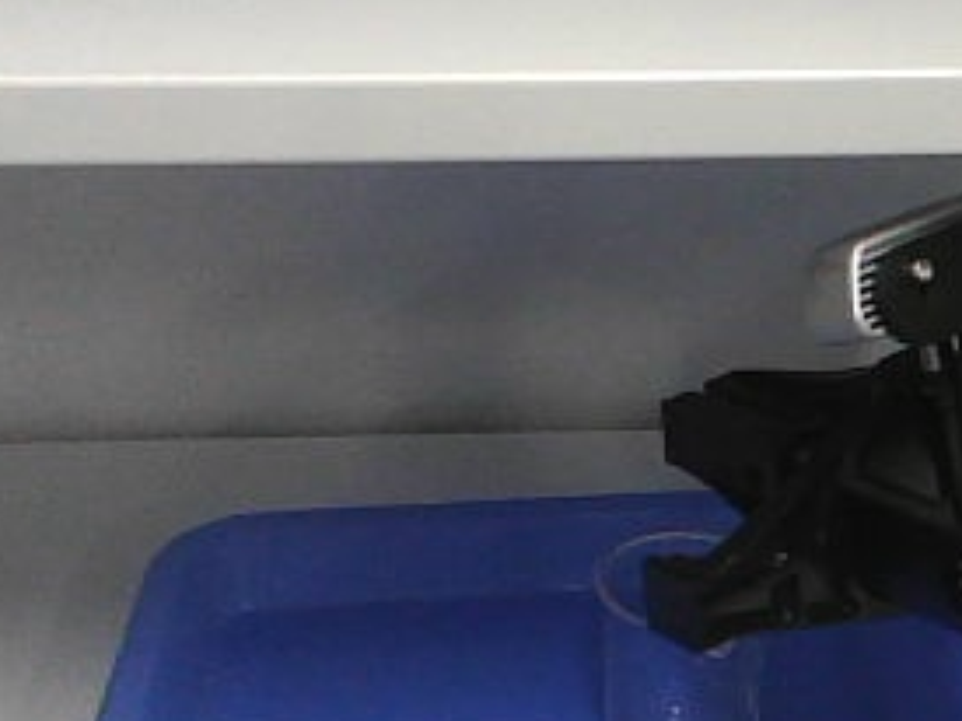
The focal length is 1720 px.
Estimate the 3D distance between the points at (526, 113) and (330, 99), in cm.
4.1
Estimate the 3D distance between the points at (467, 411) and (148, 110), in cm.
45.2
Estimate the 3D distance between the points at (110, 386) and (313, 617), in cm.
19.9
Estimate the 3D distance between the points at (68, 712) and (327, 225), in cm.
24.3
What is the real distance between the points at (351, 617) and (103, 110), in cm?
33.5
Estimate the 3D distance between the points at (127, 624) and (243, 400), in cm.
15.4
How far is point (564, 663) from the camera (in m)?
0.63
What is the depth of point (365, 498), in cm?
74.0
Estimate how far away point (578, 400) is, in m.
0.81
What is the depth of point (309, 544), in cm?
65.8
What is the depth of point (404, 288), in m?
0.77
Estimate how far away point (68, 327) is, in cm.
77.4
